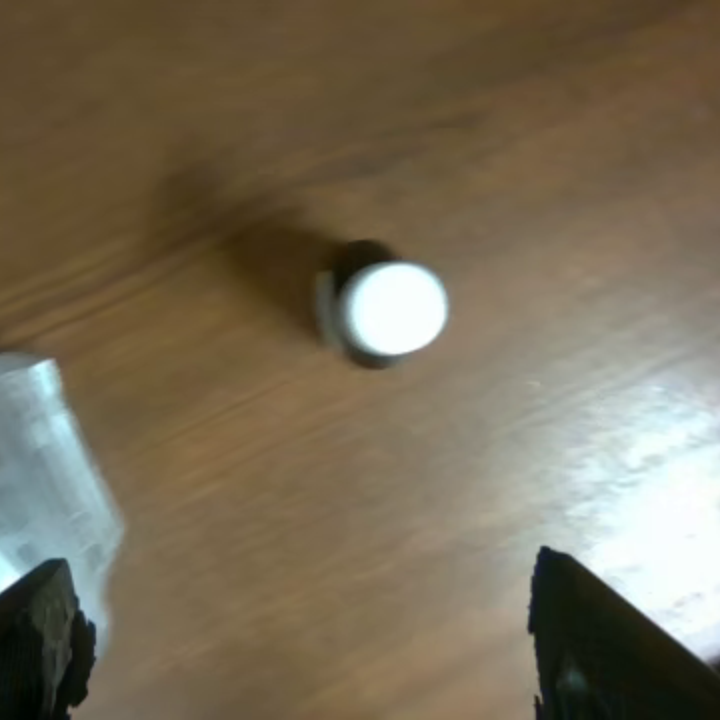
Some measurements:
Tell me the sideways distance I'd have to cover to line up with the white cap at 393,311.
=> 3.6cm to the right
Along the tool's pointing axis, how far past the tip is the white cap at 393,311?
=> roughly 12.7cm
